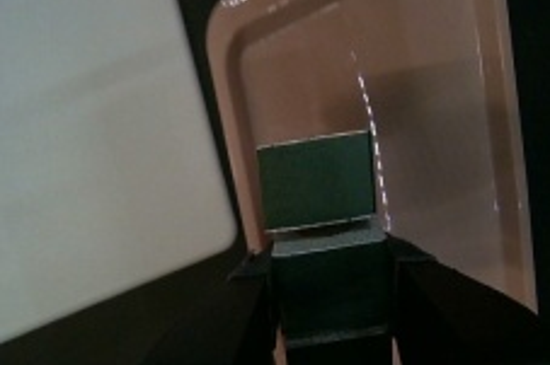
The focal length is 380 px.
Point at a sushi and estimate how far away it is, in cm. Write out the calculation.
Location: (323, 186)
Endpoints: (263, 189), (371, 173)
Size in the image = √((371 − 263)² + (189 − 173)²) = 109 px
Actual size ≈ 3.3 cm
Depth = focal length × actual size / size in the image = 380 × 3.3 / 109 = 11.5 cm
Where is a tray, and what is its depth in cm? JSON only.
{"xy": [454, 73], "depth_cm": 20.3}
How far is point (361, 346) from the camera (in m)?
0.121
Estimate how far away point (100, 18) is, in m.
0.181
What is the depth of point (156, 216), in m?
0.197
